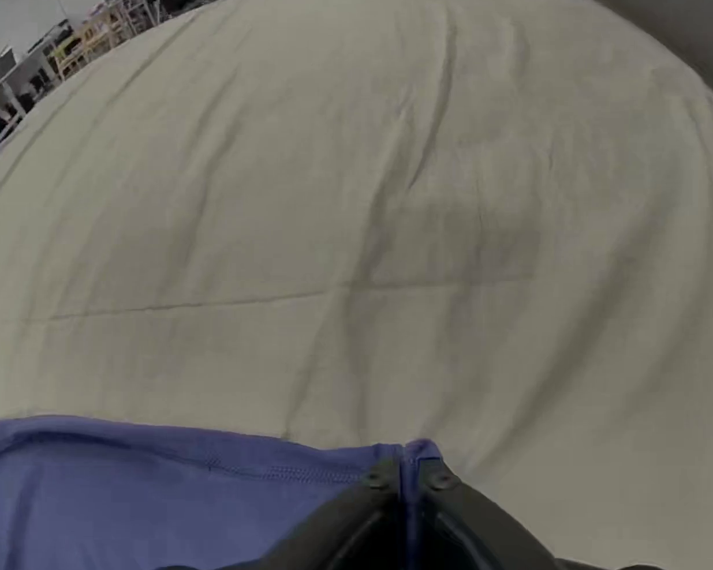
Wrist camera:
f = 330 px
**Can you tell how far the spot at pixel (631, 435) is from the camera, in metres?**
0.095 metres from the camera.

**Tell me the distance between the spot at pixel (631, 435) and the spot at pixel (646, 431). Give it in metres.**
It's about 0.010 metres.

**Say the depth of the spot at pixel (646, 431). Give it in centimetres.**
9.4 centimetres or so.

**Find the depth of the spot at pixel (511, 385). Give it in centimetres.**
11.5 centimetres, roughly.

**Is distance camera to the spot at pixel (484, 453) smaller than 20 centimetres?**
Yes

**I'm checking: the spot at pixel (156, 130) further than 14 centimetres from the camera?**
Yes

